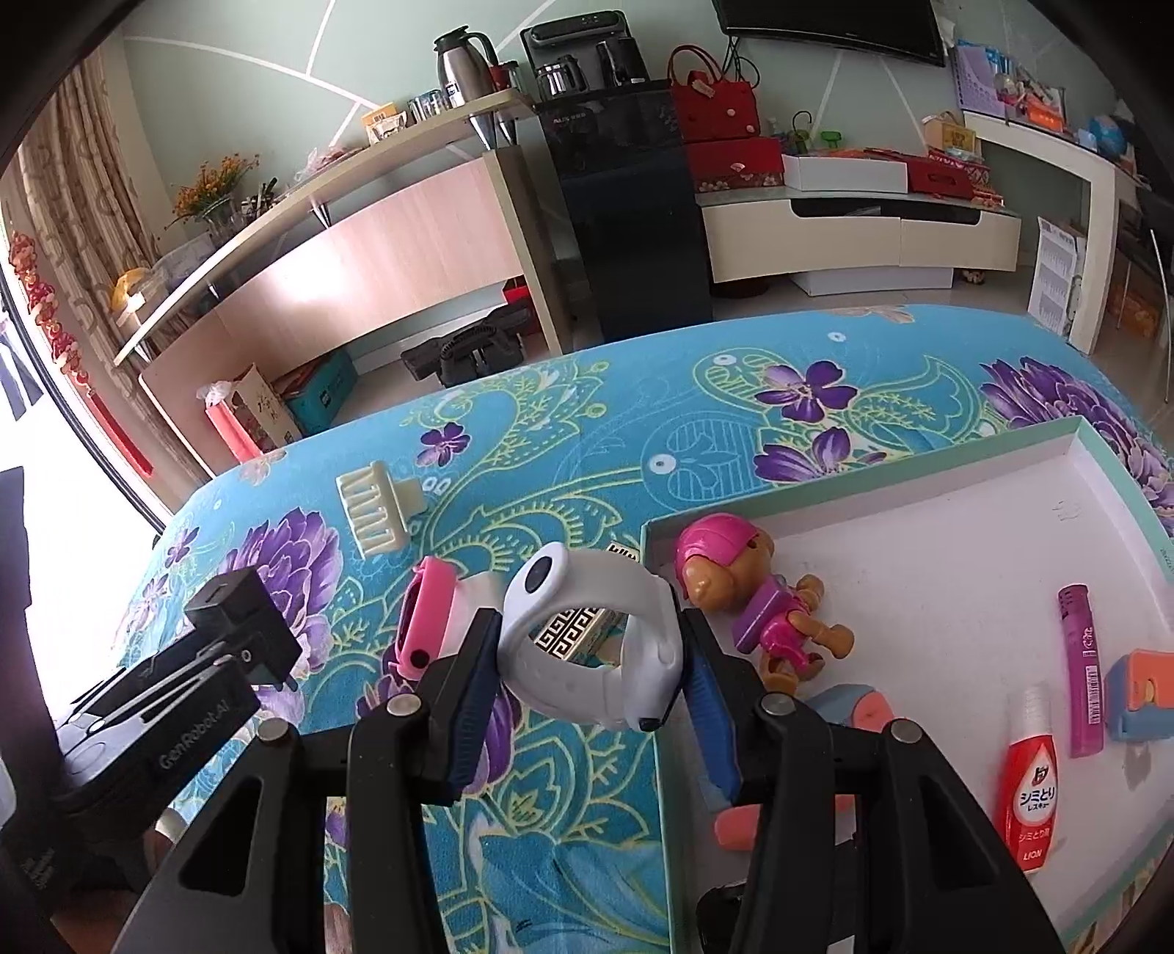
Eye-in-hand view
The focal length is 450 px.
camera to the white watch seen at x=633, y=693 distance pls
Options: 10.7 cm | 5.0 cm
10.7 cm
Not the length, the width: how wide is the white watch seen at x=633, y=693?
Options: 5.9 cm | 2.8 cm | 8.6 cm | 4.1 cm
4.1 cm
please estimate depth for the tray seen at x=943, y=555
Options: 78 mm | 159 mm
159 mm
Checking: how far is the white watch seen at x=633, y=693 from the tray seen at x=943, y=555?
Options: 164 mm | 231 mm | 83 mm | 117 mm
164 mm
